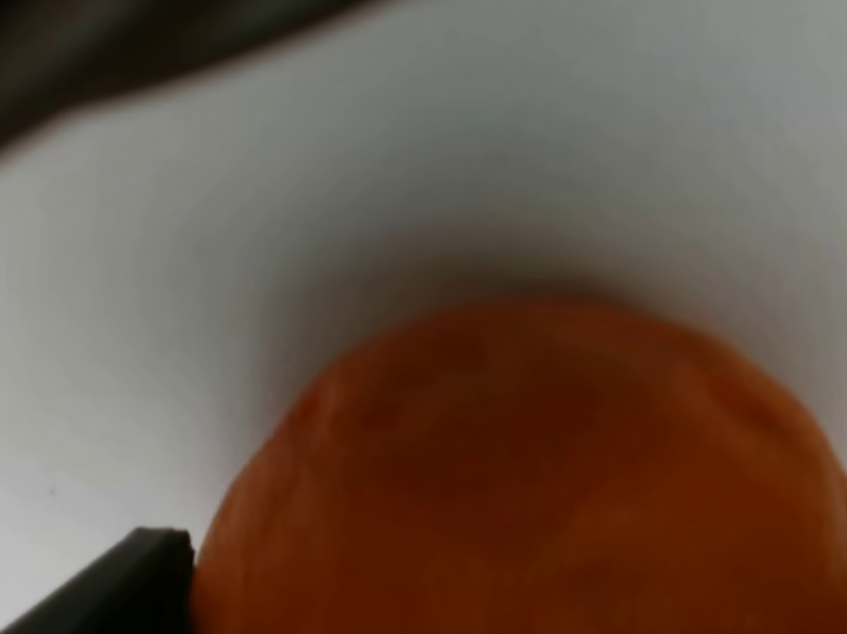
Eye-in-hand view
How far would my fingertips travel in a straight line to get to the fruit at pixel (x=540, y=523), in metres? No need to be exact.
0.04 meters
